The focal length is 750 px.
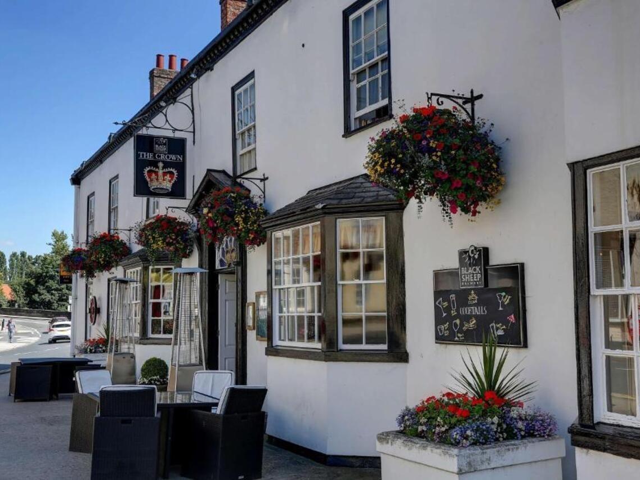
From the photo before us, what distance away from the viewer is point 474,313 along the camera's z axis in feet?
24.4

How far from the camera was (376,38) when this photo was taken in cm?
946

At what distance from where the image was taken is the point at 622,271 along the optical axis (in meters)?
5.36

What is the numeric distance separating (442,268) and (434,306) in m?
0.43

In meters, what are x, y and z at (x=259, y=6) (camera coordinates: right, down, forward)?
(-0.99, -3.85, 12.34)

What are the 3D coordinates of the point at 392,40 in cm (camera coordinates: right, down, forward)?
(88, -242, 906)

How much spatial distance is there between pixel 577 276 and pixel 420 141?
205cm

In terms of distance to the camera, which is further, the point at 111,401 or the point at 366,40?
the point at 366,40

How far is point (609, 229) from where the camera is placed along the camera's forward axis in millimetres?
5387

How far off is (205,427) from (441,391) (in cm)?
253

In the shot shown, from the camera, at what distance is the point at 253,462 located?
789 cm

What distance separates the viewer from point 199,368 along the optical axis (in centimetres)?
1306

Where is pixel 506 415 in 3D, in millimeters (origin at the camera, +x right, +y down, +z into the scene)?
(1536, 1443, 6143)

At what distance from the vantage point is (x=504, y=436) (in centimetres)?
597

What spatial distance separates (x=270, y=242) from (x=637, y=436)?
6409 mm

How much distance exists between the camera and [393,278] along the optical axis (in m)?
8.72

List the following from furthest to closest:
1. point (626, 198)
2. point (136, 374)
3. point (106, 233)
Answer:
point (106, 233)
point (136, 374)
point (626, 198)

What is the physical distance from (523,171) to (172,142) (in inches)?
362

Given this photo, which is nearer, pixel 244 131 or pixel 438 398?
pixel 438 398

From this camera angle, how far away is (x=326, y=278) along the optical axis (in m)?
9.13

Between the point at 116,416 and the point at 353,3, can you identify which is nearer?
the point at 116,416

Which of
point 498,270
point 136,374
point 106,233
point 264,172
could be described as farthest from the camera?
point 106,233

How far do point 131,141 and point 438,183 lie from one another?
562 inches
